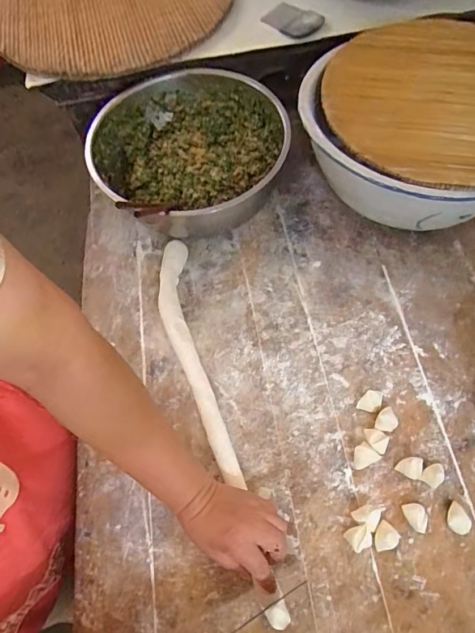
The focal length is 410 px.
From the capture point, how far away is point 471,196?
1.723 ft

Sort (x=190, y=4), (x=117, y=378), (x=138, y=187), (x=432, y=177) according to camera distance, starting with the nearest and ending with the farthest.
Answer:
(x=117, y=378)
(x=432, y=177)
(x=138, y=187)
(x=190, y=4)

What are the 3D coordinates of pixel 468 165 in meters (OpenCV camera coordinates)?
(0.311, -0.196, 0.549)

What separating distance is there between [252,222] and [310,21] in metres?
0.351

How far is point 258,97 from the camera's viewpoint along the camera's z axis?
0.741m

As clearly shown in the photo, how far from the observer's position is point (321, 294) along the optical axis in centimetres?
63.0

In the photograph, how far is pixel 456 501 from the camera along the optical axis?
445 millimetres

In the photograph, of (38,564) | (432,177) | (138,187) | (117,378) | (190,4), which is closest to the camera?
(117,378)

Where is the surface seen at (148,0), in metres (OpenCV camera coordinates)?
(-0.154, -0.569, 0.863)

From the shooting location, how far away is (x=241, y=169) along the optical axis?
701 millimetres

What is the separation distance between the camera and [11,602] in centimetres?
45.2

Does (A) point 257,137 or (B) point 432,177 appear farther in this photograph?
(A) point 257,137

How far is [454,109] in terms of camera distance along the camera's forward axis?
60.2 cm

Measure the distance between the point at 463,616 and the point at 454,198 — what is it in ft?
1.649

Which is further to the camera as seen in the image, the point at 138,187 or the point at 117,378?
the point at 138,187

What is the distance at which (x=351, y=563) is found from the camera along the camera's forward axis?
1.404ft

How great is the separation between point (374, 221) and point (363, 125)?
0.480 feet

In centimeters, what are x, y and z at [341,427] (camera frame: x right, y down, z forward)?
(14.0, 15.0, 51.5)

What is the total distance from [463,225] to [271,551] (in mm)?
583

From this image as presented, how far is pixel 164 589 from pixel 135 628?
0.048m

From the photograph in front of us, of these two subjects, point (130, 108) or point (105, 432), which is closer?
point (105, 432)

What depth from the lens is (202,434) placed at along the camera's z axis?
0.539 m

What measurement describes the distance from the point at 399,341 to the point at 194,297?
12.58 inches
